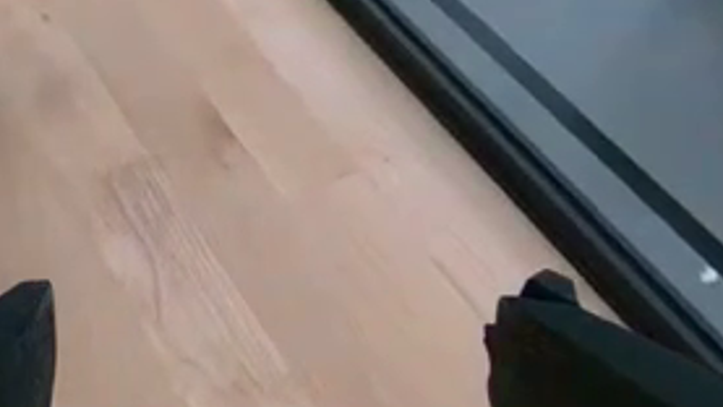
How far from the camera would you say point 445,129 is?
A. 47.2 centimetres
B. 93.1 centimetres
A. 47.2 centimetres
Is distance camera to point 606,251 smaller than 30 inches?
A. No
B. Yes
B. Yes
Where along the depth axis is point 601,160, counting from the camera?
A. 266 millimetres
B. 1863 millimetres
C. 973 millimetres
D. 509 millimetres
B. 1863 millimetres
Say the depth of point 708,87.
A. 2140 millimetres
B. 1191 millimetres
A. 2140 millimetres
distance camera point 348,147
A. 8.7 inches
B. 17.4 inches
B. 17.4 inches
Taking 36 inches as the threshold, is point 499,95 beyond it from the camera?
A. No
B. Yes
B. Yes
